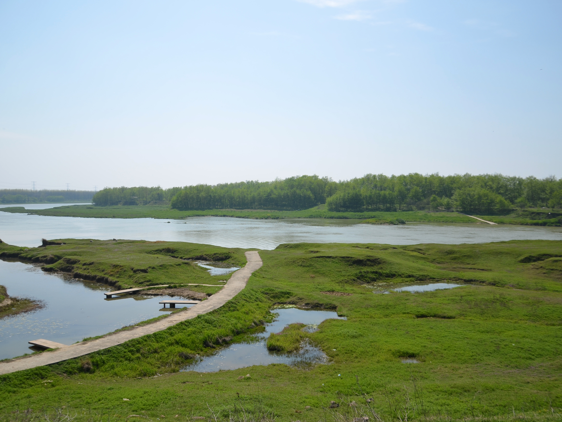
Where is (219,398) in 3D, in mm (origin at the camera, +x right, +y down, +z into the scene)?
(-2009, 6118, 11391)

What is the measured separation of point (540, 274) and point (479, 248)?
9.45m

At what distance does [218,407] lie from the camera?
10.6 metres

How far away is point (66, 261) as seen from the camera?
39.1 meters

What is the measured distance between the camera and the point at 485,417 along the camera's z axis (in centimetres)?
951

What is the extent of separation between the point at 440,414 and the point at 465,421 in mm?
963

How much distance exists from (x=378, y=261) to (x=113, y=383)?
28.1 metres

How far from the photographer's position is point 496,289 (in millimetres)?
26692

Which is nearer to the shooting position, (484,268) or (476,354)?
(476,354)

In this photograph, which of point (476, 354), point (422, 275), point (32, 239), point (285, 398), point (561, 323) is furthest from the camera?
point (32, 239)

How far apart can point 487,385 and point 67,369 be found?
1547 centimetres

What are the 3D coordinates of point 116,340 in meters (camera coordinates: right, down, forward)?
(-7.54, 5.96, 16.02)

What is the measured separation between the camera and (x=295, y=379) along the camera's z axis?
45.7ft

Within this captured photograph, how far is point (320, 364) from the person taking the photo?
15.8 meters

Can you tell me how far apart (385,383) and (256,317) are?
10504 mm

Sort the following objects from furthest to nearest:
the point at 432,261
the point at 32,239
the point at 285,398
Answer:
the point at 32,239 > the point at 432,261 > the point at 285,398

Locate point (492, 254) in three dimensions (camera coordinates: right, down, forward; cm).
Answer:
(2469, 514, 4110)

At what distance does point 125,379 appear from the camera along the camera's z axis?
13.7m

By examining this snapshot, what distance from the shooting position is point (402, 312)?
22.8 meters

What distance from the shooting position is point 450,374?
13.7 m

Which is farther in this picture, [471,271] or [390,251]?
[390,251]

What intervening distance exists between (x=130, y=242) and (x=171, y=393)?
44.9m

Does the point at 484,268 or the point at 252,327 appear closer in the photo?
the point at 252,327
